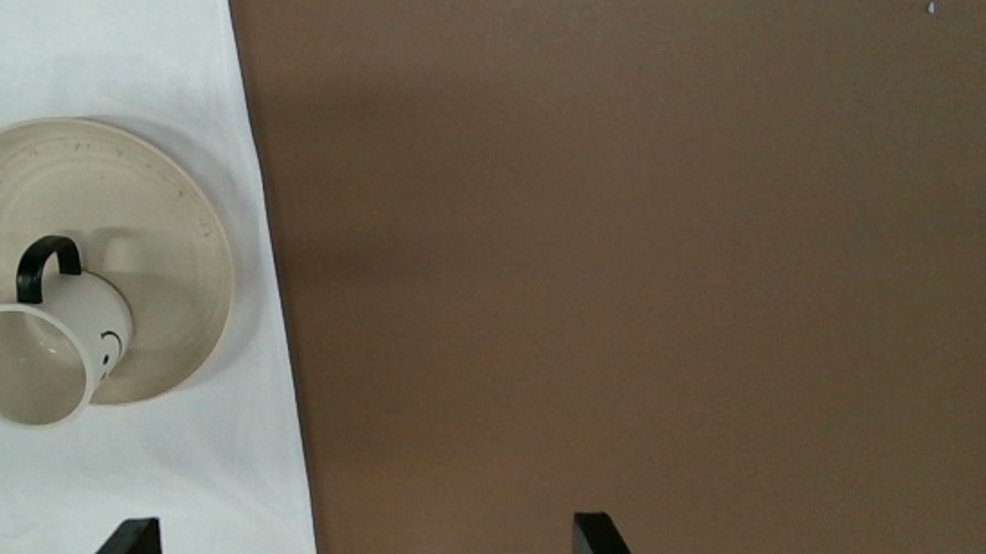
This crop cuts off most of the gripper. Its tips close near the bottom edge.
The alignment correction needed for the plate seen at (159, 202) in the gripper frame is 176 mm to the left and 72 mm up.
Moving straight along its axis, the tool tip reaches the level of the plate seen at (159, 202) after 365 mm.
